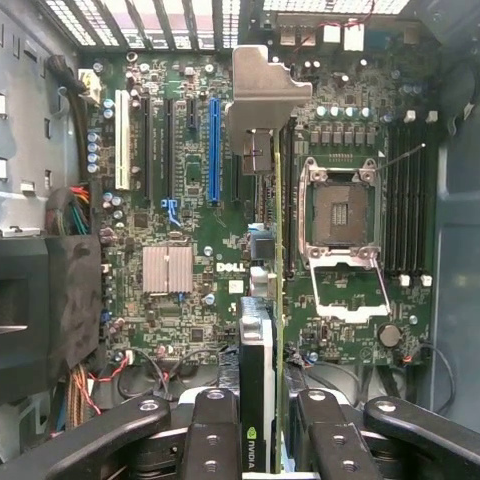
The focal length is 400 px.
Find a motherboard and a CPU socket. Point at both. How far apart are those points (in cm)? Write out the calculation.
Motherboard: at (184, 224), depth ≈ 36.2 cm
CPU socket: at (339, 199), depth ≈ 36.3 cm
Gap in the image plane ≈ 14.4 cm
Depth gap = 36.3 − 36.2 = 0.1 cm
Total distance = √(gap in the image plane² + depth gap²) = √(14.4² + 0.1²) = 14.4 cm
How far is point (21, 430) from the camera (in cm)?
26.3
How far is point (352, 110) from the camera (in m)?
0.36
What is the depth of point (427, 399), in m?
0.38
